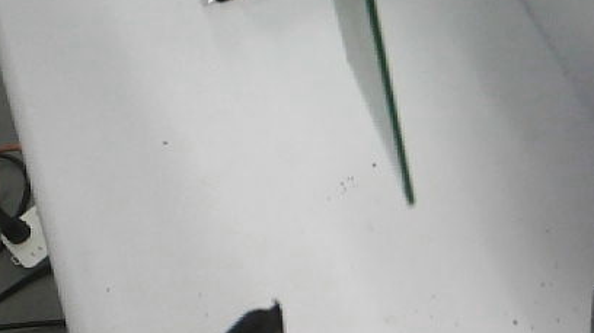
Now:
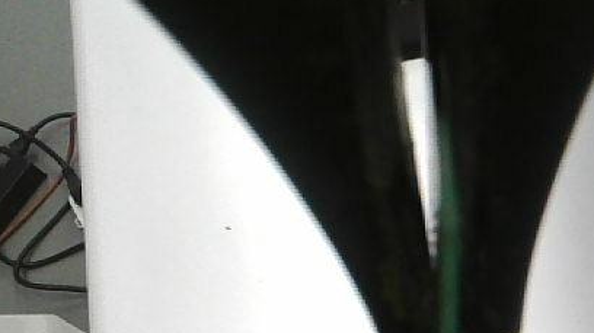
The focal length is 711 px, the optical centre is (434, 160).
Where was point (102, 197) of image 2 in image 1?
[37, 139]
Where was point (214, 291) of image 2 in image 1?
[161, 201]
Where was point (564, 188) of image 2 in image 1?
[465, 60]
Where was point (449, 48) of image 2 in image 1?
moved
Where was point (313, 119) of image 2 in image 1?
moved
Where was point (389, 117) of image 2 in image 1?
moved
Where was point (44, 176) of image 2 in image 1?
out of view
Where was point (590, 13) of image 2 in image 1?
moved
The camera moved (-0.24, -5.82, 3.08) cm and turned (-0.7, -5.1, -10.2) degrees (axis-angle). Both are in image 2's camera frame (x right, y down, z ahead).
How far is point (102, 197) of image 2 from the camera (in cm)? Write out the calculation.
In image 1: (37, 139)
Lens distortion: small
With the camera's turn undone = (37, 139) rotated by (0.7, 5.1, 10.2) degrees = (126, 70)
Parallax in y = 70 − 197 = -127 px
Pixels from centre = 70 − 160 = -90 px
Depth = (focal length × move down − pixels from centre × move ahead) / parallax = (711 × (-5.82) − (-90) × 3.08) / (-127) = (-4138.02 − (-277.2)) / (-127) = -3860.82 / (-127) = 30.4 cm
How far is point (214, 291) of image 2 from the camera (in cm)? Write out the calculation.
In image 1: (161, 201)
Lens distortion: small
With the camera's turn undone = (161, 201) rotated by (0.7, 5.1, 10.2) degrees = (229, 149)
Parallax in y = 149 − 291 = -142 px
Pixels from centre = 149 − 160 = -11 px
Depth = (focal length × move down − pixels from centre × move ahead) / parallax = (711 × (-5.82) − (-11) × 3.08) / (-142) = (-4138.02 − (-33.88)) / (-142) = -4104.14 / (-142) = 28.9 cm
